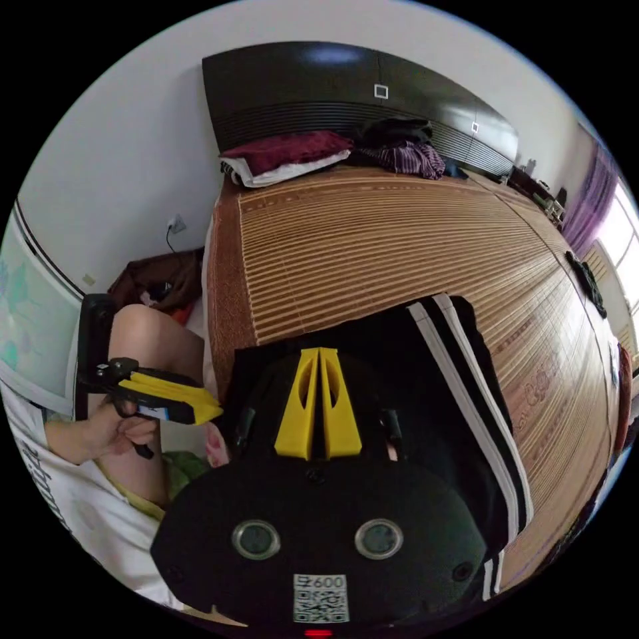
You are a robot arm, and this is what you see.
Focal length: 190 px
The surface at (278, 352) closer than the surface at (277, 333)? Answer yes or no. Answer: yes
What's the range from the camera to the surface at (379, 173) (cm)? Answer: 44.1 cm
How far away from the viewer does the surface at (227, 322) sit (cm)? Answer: 23.1 cm
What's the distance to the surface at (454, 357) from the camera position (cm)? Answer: 16.1 cm
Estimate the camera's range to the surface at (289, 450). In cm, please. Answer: 5.7 cm
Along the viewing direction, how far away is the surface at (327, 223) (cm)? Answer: 31.5 cm
